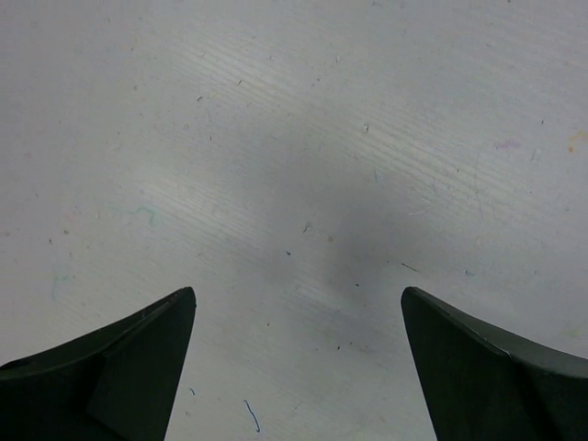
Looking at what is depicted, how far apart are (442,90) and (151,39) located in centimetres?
17.4

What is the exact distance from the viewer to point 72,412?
0.072m

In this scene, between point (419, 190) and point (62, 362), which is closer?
point (62, 362)

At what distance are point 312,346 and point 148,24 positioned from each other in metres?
0.223

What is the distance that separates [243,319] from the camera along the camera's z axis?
23.5 centimetres

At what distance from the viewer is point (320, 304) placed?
0.732 feet

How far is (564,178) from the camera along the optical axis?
0.616 ft

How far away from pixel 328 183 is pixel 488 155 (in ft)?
0.288

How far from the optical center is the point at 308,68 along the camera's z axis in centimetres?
20.4

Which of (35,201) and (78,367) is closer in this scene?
(78,367)

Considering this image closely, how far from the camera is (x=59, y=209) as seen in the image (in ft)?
0.815

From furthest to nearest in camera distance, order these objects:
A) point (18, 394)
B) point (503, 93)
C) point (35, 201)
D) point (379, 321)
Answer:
point (35, 201)
point (379, 321)
point (503, 93)
point (18, 394)

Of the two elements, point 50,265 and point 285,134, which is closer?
point 285,134

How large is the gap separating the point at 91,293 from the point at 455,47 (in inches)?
10.96

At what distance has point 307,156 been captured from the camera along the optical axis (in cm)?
21.1

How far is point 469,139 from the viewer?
0.636ft

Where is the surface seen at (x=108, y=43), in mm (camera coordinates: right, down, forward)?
(-121, -114, 223)

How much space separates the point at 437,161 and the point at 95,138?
21.5 centimetres

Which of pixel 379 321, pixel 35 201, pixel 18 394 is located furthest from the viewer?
pixel 35 201

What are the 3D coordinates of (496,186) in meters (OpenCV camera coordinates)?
(0.106, -0.022, 0.194)

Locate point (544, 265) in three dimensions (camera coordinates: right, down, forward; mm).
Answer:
(133, 22, 196)

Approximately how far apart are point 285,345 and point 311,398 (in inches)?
1.54

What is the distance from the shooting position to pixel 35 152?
24.5cm
